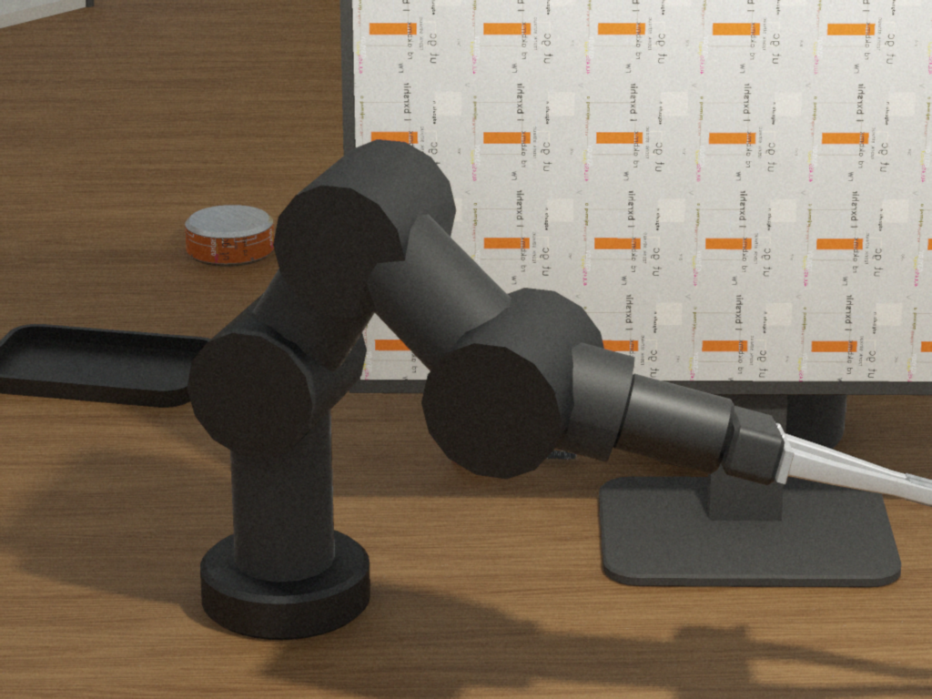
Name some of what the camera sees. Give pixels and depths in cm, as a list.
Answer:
- monitor (685, 226): 194.6 cm
- tray (97, 365): 234.9 cm

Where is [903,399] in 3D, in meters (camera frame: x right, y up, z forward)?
(0.371, -0.042, 2.282)

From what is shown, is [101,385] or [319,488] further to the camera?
[101,385]

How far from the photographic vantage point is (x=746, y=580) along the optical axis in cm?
196.6

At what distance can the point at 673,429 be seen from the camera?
1.721m

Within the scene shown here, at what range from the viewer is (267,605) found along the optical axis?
74.21 inches

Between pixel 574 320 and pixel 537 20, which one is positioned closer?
pixel 574 320

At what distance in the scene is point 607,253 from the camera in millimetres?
1955

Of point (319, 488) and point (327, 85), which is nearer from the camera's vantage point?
point (319, 488)

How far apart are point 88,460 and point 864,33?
722mm

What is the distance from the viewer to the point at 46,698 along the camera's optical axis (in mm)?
1826

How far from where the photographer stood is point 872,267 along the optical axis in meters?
1.956

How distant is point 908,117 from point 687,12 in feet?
0.580

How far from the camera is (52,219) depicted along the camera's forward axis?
2700mm

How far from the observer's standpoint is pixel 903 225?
194.3 centimetres

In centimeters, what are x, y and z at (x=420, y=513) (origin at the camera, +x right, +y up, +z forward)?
(-3.6, -12.7, 208.4)

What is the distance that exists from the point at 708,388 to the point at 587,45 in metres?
0.280

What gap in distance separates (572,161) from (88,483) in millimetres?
493
